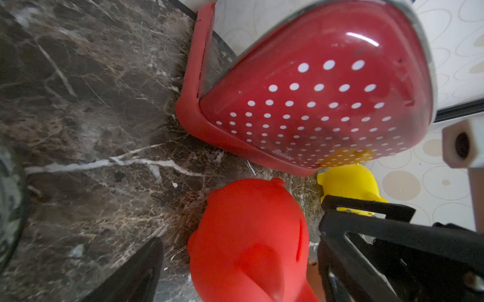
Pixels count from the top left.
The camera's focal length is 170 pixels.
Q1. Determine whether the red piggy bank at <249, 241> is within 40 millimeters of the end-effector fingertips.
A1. Yes

